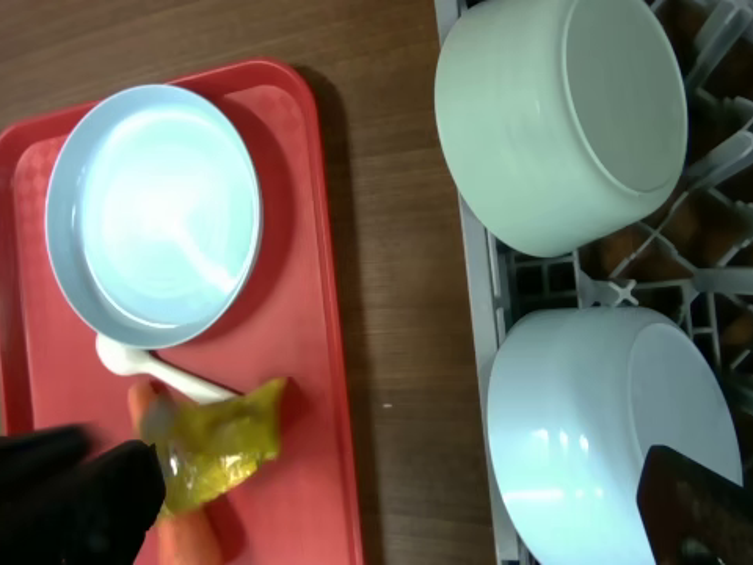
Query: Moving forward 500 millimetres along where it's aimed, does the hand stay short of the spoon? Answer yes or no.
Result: no
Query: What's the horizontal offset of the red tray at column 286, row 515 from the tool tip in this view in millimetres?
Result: left 76 millimetres
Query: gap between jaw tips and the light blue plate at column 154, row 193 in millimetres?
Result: 344 millimetres
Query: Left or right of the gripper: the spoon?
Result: left
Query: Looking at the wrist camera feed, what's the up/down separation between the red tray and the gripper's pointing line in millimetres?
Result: down 219 millimetres
